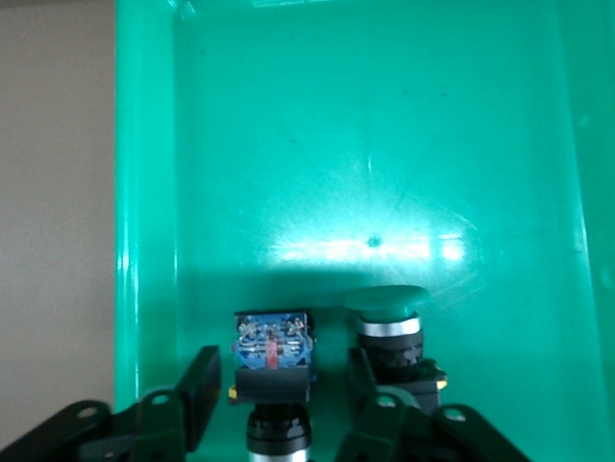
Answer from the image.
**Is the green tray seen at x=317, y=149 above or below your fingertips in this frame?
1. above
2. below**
1

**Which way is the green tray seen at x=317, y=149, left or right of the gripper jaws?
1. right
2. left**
1

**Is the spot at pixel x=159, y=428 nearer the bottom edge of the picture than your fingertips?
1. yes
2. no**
1

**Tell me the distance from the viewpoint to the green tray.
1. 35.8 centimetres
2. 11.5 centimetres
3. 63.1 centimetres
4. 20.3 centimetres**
4

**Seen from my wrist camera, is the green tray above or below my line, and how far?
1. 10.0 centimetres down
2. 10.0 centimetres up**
2

